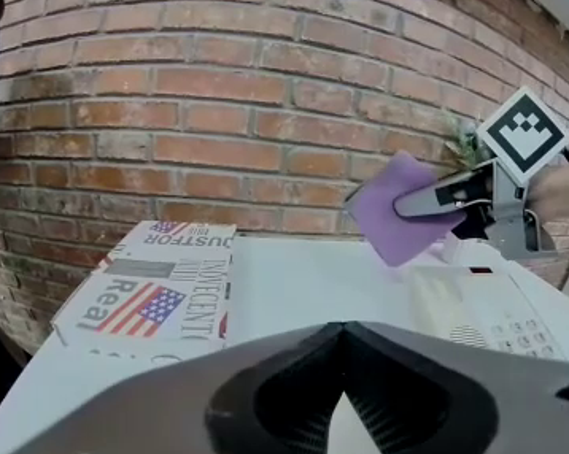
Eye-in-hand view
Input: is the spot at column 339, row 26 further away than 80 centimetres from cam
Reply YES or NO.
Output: NO.
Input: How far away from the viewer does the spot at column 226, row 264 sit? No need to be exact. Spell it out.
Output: Thirty-two centimetres.
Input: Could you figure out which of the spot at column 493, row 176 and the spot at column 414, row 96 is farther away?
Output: The spot at column 414, row 96.
